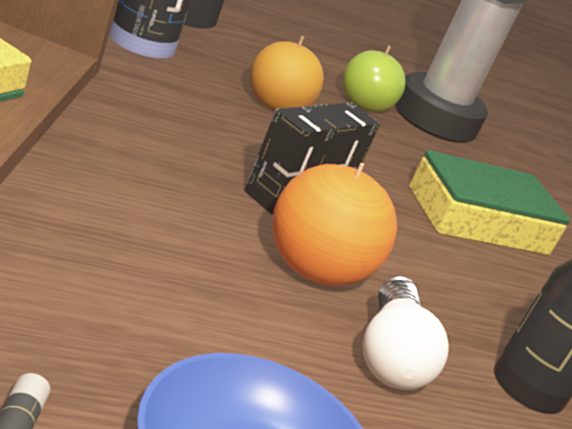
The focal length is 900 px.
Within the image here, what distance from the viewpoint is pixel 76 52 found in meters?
0.724

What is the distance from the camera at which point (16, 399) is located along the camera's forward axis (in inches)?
15.69

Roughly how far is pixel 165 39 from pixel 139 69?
4.7 centimetres

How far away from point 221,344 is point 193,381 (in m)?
0.060

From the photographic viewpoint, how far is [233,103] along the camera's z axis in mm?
795

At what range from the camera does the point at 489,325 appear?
2.069 ft

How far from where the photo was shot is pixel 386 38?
1140mm

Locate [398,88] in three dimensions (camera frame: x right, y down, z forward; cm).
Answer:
(11.0, -12.2, 87.3)

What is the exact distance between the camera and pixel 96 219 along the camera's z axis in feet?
1.859

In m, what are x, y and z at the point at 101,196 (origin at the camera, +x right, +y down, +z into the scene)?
(-0.121, -0.012, 0.591)

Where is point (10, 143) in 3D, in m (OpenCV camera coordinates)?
(-0.175, -0.045, 0.572)

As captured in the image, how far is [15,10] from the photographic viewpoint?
0.715 m

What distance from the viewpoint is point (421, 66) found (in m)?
1.091

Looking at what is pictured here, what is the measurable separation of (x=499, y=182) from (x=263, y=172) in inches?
8.85

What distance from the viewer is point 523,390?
1.833ft
